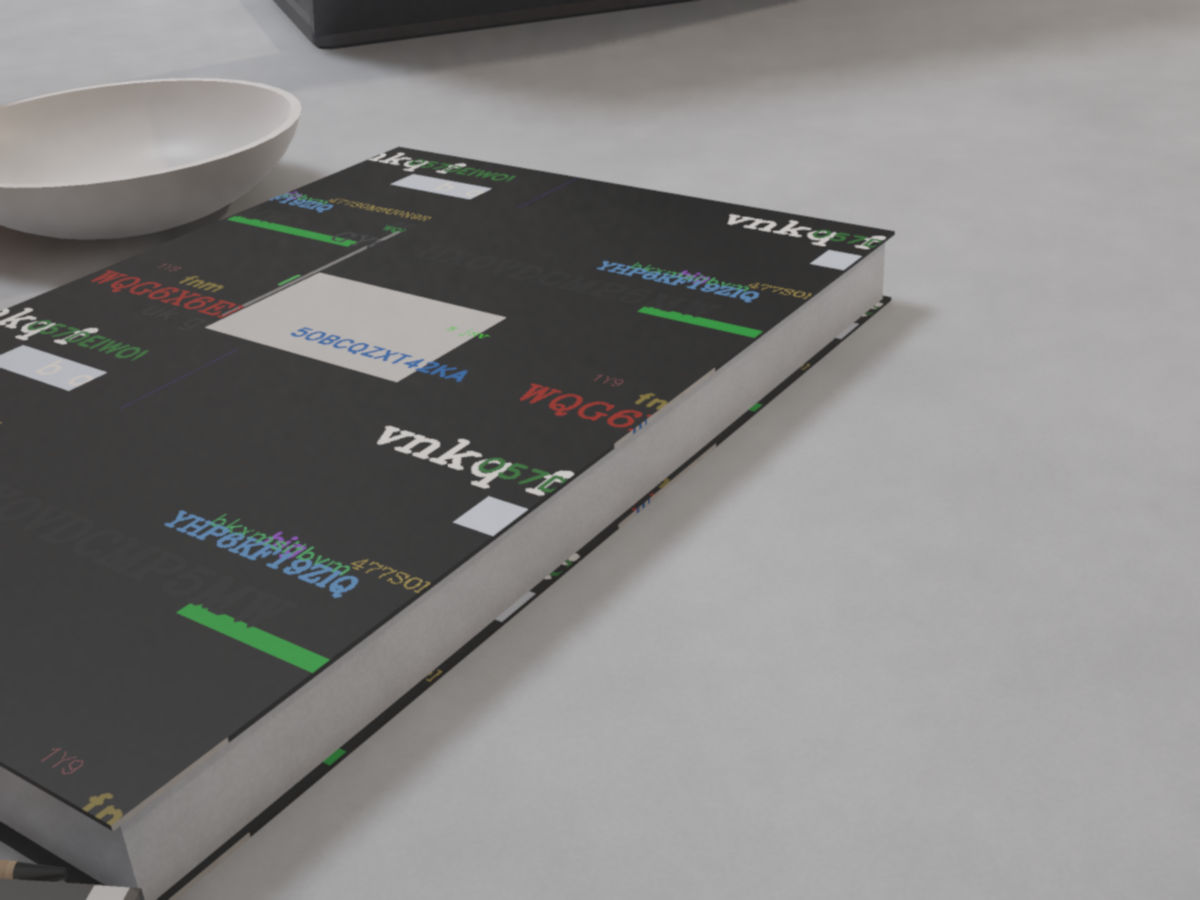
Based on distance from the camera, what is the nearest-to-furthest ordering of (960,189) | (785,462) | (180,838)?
(180,838), (785,462), (960,189)

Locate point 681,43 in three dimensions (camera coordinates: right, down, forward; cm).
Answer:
(3.4, -17.1, 59.9)

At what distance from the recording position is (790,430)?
0.976 ft

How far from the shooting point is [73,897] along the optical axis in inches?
5.97

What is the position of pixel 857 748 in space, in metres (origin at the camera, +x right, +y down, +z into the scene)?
(0.038, 0.044, 0.211)

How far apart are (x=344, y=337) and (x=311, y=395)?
27 millimetres

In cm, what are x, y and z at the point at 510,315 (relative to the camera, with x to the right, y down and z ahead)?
(-2.0, -2.9, 31.1)

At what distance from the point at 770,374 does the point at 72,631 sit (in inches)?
6.16

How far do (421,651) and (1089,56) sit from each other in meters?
0.43

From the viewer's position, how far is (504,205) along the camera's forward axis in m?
0.38

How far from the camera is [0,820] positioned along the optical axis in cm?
20.5

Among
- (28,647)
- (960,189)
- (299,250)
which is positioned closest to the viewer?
(28,647)

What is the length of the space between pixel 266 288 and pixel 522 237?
6.4 cm

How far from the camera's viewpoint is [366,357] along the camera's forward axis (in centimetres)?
29.6

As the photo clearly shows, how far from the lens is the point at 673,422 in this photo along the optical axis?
0.28m

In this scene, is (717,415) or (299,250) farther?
(299,250)

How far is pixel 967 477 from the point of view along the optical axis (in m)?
0.28

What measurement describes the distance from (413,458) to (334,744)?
6.1 centimetres

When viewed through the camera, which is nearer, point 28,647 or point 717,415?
point 28,647

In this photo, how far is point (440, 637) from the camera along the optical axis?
230 millimetres

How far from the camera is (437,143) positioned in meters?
0.49

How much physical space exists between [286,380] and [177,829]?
118 millimetres
